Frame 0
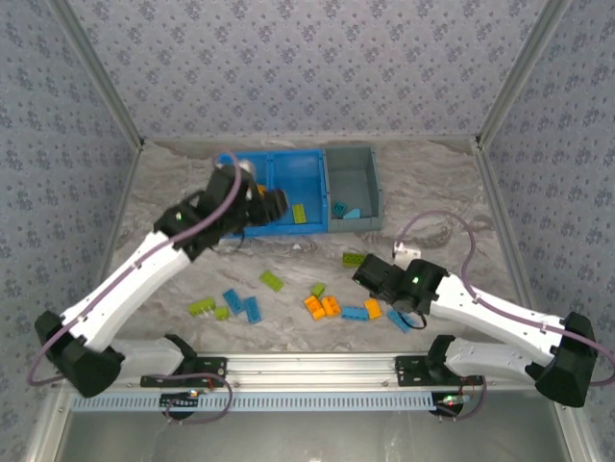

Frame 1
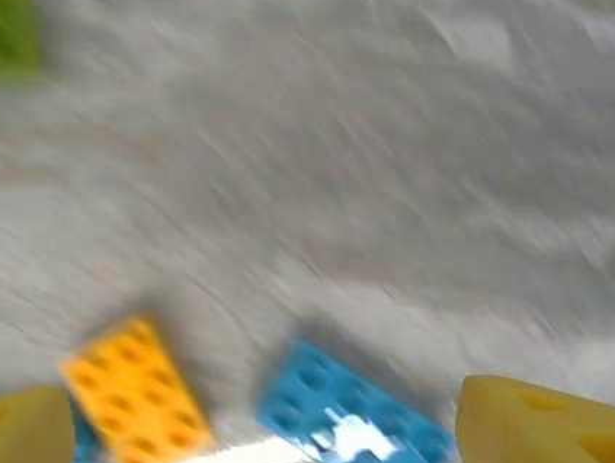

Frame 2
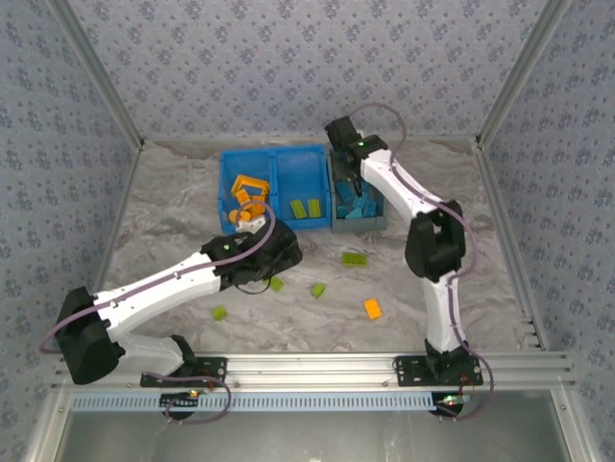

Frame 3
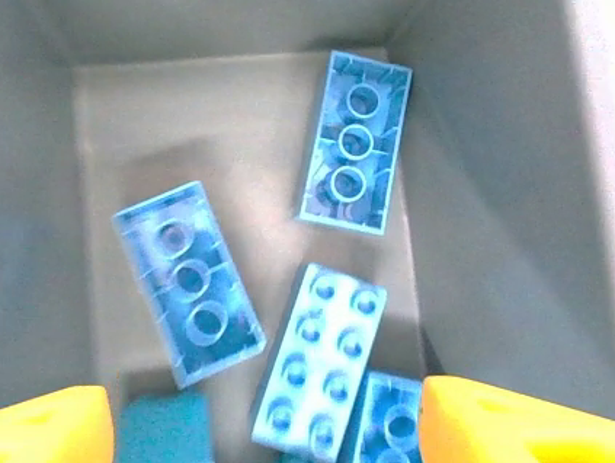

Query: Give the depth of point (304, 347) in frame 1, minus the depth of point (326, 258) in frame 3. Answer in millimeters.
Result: -31 mm
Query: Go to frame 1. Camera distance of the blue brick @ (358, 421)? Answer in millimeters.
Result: 199 mm
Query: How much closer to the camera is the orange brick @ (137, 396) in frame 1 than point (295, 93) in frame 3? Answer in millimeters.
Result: 44 mm
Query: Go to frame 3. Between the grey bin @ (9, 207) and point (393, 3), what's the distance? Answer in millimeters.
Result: 139 mm
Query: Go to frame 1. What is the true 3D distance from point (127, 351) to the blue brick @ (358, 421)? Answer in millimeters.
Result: 81 mm
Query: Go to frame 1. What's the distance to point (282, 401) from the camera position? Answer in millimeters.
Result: 196 mm
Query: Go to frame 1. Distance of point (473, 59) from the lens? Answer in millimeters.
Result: 223 mm
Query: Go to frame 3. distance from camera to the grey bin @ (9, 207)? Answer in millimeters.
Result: 132 mm
